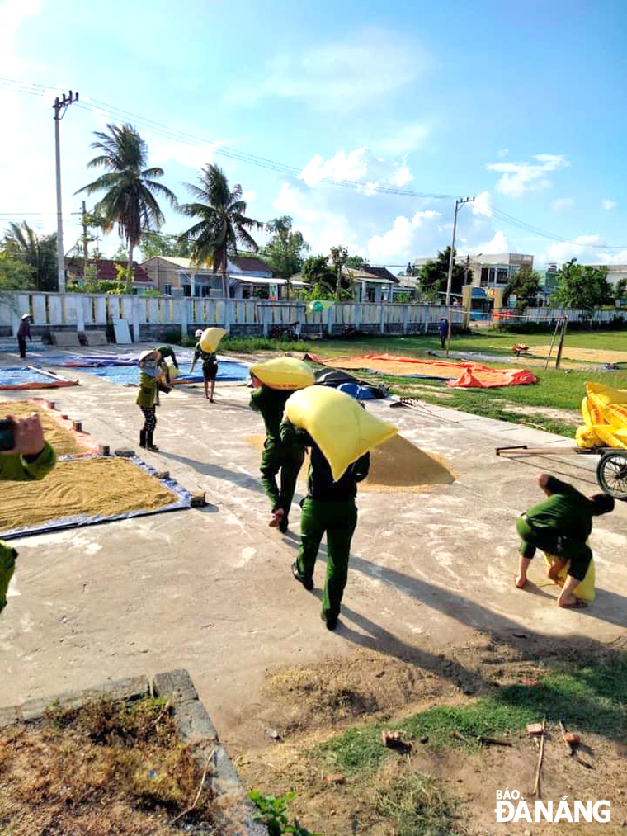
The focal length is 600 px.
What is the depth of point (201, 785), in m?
2.659
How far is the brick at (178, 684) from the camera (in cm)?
336.3
